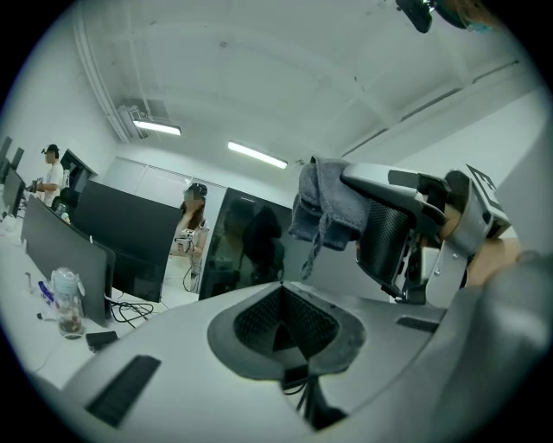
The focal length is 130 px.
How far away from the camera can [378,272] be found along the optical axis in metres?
0.114

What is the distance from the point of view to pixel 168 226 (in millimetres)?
406

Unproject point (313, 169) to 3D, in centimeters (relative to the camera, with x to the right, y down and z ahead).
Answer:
(3.9, -5.6, 14.1)

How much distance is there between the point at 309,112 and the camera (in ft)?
6.702

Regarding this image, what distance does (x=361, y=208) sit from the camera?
0.119 metres

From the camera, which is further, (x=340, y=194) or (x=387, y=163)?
(x=387, y=163)

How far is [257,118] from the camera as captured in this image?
2.306 meters

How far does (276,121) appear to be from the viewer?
2333 mm

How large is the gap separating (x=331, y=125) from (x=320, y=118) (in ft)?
0.837

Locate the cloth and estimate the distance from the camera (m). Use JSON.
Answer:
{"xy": [333, 203], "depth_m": 0.115}

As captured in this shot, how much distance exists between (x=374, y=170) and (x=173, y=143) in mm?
3987

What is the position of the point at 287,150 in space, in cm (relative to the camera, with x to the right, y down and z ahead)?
(20.8, -172.7, 312.7)

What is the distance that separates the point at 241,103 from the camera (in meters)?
1.984

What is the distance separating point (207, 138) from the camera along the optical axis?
9.067 ft

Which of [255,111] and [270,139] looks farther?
[270,139]

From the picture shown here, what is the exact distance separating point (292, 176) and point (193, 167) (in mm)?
2503

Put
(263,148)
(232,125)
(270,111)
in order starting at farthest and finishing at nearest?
(263,148) → (232,125) → (270,111)

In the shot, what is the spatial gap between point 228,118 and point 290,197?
2399 mm
